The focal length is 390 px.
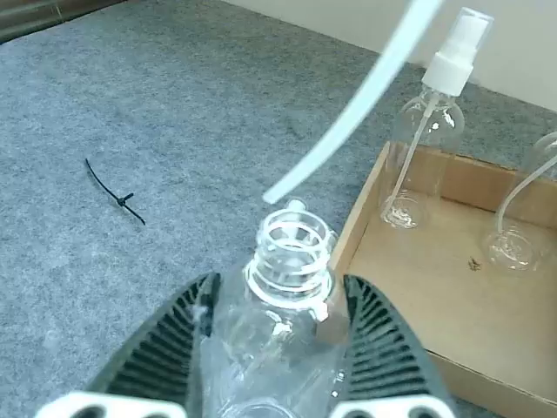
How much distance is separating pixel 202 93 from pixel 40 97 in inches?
7.08

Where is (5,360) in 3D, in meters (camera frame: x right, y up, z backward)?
(-0.169, -0.091, -0.234)

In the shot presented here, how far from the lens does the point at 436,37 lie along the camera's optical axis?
0.435 meters

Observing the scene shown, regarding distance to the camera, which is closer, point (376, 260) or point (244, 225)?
point (376, 260)

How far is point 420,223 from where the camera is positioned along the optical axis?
0.293 m

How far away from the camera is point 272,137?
37.4 centimetres

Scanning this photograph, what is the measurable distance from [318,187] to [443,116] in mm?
122

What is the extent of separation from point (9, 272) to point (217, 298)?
240 mm

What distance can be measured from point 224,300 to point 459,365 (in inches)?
5.23

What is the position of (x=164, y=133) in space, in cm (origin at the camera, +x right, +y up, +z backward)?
(-12.0, 7.4, -38.2)

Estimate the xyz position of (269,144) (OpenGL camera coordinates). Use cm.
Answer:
(-1.8, 6.0, -36.5)

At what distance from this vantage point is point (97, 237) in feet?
0.969

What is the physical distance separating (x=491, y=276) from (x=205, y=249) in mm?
198

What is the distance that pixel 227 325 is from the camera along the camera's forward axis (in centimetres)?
11.1

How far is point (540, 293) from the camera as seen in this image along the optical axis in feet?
0.834

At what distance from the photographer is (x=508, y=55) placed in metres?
0.396

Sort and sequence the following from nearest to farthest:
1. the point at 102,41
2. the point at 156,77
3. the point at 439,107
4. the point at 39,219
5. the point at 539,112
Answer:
the point at 439,107 < the point at 39,219 < the point at 539,112 < the point at 156,77 < the point at 102,41

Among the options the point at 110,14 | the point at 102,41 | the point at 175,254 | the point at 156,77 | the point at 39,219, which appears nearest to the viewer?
the point at 175,254

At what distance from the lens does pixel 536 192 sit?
0.244m

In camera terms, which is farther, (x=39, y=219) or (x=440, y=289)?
(x=39, y=219)

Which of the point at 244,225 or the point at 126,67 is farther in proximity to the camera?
the point at 126,67

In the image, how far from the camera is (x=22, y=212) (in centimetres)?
31.5
